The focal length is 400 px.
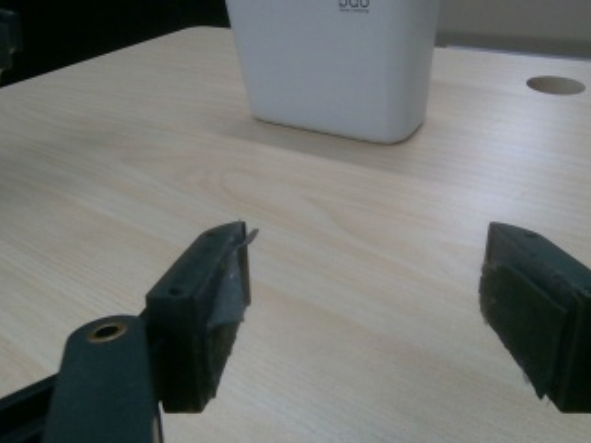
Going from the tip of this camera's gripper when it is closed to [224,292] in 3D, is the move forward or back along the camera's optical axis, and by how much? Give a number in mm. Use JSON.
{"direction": "back", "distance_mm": 28}

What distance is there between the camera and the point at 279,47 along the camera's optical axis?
0.29 m

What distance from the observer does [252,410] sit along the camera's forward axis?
14.8 centimetres

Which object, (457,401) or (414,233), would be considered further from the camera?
(414,233)

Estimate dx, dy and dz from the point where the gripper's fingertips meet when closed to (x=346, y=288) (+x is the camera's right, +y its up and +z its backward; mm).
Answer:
(6, -25, -76)

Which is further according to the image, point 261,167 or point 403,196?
point 261,167

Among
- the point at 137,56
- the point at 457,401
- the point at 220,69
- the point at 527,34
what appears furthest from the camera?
the point at 527,34

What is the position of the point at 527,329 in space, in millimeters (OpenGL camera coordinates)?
(46, -21, -76)

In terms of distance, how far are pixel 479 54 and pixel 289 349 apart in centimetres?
41.7

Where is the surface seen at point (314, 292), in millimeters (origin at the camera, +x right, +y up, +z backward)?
(9, -33, -189)

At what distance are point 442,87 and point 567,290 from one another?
345 millimetres

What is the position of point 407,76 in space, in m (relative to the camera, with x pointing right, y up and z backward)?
(0.074, 0.096, -0.259)

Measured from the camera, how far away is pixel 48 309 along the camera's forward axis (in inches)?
7.98

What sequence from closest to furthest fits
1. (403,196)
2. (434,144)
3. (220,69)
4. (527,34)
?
(403,196) < (434,144) < (220,69) < (527,34)

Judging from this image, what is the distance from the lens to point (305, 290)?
7.49 inches

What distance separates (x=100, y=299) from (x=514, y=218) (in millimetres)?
218

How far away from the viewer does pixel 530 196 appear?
22.4cm

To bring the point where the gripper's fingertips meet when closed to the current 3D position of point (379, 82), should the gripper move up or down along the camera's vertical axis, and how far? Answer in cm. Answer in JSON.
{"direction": "up", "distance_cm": 9.8}

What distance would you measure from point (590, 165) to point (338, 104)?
0.562 feet

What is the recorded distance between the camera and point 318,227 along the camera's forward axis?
22.6cm

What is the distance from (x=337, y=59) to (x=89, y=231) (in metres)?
0.19

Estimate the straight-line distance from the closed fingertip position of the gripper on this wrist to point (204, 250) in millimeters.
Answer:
45

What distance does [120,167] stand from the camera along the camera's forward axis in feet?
1.02

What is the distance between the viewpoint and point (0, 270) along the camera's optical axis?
231mm

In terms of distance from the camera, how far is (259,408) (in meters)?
0.15

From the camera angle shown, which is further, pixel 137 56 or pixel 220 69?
pixel 137 56

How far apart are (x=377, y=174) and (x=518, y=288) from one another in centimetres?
19.0
